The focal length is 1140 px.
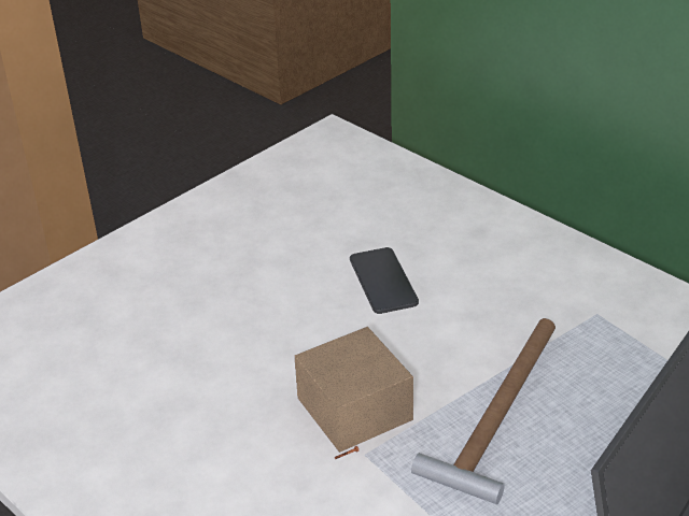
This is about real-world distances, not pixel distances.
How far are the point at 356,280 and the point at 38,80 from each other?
719 mm

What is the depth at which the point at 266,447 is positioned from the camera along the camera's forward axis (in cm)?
143.3

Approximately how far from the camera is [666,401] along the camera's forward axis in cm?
121.4

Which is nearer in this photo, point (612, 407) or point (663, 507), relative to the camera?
point (663, 507)

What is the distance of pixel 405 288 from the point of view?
1664 mm

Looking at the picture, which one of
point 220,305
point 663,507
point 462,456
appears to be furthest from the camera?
point 220,305

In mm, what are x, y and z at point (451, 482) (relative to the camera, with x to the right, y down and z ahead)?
(127, 267, 1352)

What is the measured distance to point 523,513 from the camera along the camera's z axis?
1.334 m

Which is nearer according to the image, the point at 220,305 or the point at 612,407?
the point at 612,407

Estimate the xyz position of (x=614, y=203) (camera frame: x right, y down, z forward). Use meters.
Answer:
(0.458, -0.092, 1.931)

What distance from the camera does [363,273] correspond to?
169.6 cm

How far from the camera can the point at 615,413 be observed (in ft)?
4.784

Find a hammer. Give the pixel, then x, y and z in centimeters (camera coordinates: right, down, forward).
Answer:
(487, 428), at (17.7, 21.2, 141.1)

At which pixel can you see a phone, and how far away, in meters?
(383, 281), 1.680 meters

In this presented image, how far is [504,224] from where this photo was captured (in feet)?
5.899

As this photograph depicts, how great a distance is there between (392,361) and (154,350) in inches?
14.09

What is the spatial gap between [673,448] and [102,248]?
93.8 centimetres

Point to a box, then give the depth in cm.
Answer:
(354,388), 140.1 cm

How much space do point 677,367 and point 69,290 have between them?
2.978 feet

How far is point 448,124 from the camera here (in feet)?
7.007
